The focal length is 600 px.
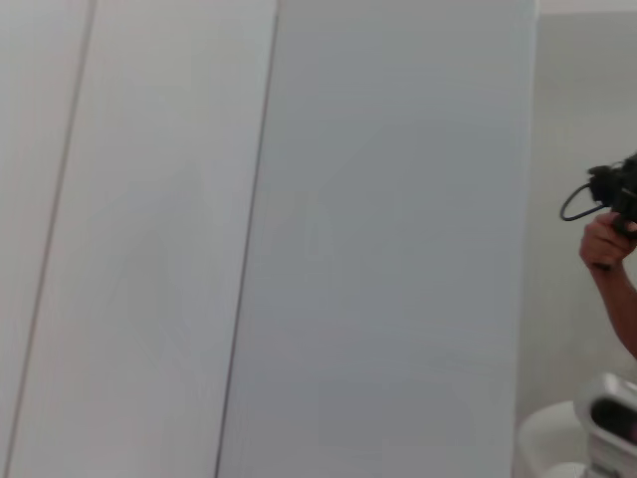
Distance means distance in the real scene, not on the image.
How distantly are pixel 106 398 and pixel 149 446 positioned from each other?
106 mm

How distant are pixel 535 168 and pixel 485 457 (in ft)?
4.08

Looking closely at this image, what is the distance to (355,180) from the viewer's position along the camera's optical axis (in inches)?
35.22

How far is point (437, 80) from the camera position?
89.8 centimetres

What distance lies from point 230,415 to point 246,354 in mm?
87

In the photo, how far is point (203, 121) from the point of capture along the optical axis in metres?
0.79

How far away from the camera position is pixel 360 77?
36.56 inches

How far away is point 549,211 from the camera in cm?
178.7

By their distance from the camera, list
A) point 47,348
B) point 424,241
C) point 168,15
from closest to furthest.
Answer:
point 47,348 → point 168,15 → point 424,241

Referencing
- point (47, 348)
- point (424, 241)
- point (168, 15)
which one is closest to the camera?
point (47, 348)

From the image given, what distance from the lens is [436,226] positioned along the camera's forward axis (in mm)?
853

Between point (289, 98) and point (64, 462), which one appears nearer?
point (64, 462)

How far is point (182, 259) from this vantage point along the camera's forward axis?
0.75m

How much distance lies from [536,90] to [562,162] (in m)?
0.25

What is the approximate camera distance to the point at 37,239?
1.752 feet

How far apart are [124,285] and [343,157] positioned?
0.40 m

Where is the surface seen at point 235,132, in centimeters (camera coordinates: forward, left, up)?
(87.4, 11.0, 15.7)

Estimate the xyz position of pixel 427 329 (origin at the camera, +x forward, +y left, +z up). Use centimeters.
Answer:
(82.5, -15.7, -11.9)

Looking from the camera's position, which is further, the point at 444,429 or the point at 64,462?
the point at 444,429

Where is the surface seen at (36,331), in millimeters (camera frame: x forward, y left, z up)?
(535, 241, -78)

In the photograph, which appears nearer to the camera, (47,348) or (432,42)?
(47,348)

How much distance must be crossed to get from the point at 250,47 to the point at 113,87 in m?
0.33

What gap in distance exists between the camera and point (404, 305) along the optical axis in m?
0.84
